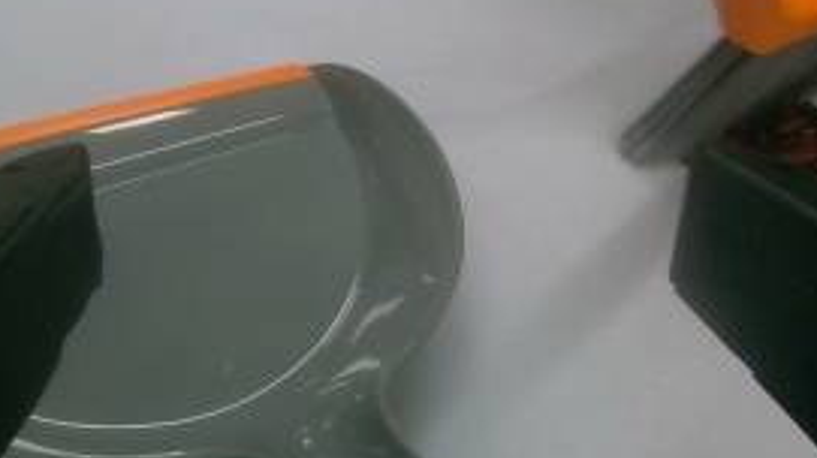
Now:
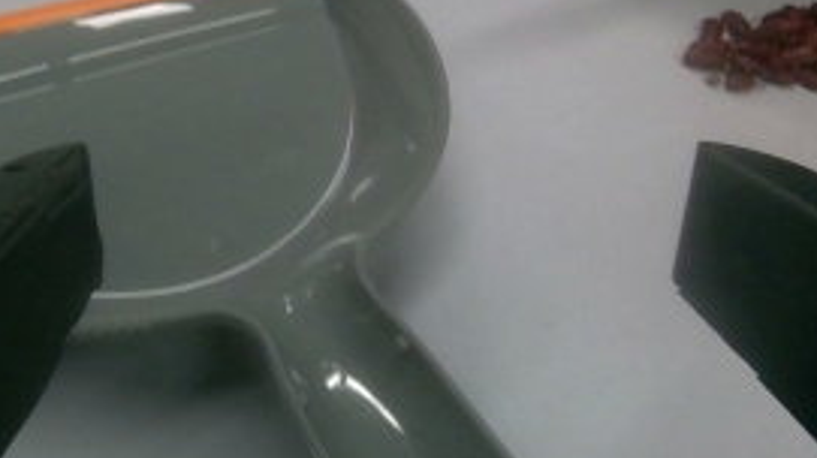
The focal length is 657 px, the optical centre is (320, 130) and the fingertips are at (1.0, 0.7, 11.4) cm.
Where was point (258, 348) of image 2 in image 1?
out of view
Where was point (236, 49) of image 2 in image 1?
[247, 158]
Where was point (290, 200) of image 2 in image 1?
[305, 321]
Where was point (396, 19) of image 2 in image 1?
[404, 128]
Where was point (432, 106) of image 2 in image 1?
[444, 222]
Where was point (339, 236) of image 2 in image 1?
[356, 361]
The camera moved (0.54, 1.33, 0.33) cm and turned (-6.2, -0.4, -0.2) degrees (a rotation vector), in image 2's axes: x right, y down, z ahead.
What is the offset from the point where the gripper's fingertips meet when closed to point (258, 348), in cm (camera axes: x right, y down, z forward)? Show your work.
Same point in image 1: out of view, so can't triangulate
Estimated depth ≈ 15.8 cm
Right of the camera = (x - centre x) * depth / focal length = (258 - 320) * 15.8 / 657 = -1.5 cm
Down from the camera = (y - centre y) * depth / focal length = (348 - 130) * 15.8 / 657 = 5.2 cm
Offset = (right, down, depth) - fingertips = (-1.5, 5.2, 15.8) - (1.0, 0.7, 11.4) = (-2.5, 4.5, 4.4) cm
Would the fingertips close on that exact spot? no
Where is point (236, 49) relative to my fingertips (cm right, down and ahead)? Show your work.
Same point in image 1: (247, 158)
Lens distortion: small
Without the rotation = (247, 158) rotated by (6.2, 0.4, 0.2) degrees = (252, 87)
Disparity in y = 87 - 49 = 38 px
Pixels from centre = 87 - 130 = -43 px
Depth = (focal length * move down - pixels from centre * move ahead) / disparity = (657 * 1.33 - (-43) * 0.33) / 38 = (873.81 - (-14.19)) / 38 = 888 / 38 = 23.4 cm
Right of the camera = (x - centre x) * depth / focal length = (236 - 320) * 23.4 / 657 = -3.0 cm
Down from the camera = (y - centre y) * depth / focal length = (49 - 130) * 23.4 / 657 = -2.9 cm
Offset = (right, down, depth) - fingertips = (-3.0, -2.9, 23.4) - (1.0, 0.7, 11.4) = (-4.0, -3.6, 12.0) cm
Would the fingertips close on that exact spot? no
